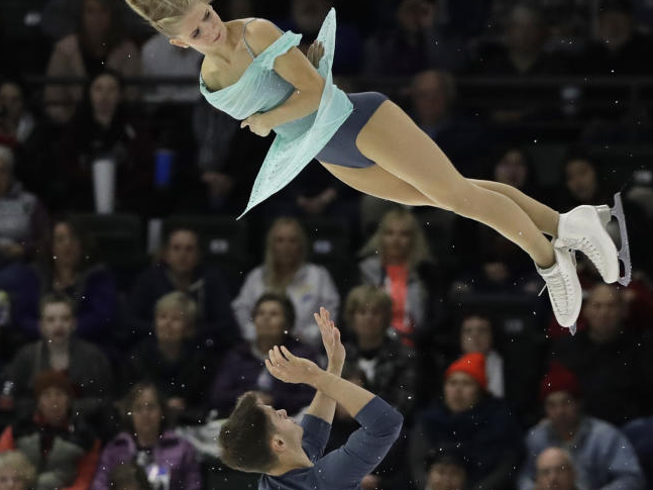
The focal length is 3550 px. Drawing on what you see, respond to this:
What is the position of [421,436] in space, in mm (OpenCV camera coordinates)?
(454, 917, 16961)

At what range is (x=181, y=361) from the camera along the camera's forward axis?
17.8 m

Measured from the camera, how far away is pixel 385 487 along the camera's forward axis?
16.9 meters

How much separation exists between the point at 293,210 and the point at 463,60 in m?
1.87

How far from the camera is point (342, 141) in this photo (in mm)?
12280

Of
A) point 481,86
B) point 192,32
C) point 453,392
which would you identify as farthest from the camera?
point 481,86

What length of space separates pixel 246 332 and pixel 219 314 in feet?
0.73

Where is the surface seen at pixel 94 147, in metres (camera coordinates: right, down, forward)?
(-1.32, -0.56, 20.10)

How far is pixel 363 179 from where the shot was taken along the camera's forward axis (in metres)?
13.1

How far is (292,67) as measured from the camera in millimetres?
11880

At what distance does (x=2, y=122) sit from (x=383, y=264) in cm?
302

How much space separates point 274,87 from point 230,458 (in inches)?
53.1

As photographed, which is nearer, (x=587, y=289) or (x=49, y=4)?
(x=587, y=289)

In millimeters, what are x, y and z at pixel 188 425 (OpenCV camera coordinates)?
(-678, 885, 17375)

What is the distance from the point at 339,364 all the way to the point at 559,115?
847 centimetres

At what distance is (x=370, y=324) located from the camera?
56.7 ft

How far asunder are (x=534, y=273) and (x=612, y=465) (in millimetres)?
2145

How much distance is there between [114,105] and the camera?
2004 centimetres

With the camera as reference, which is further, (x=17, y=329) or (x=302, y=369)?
(x=17, y=329)

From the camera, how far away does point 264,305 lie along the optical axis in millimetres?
17734

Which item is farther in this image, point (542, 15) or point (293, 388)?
point (542, 15)

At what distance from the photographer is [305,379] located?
12.2m

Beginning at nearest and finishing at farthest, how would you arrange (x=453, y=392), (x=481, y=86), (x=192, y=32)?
(x=192, y=32), (x=453, y=392), (x=481, y=86)
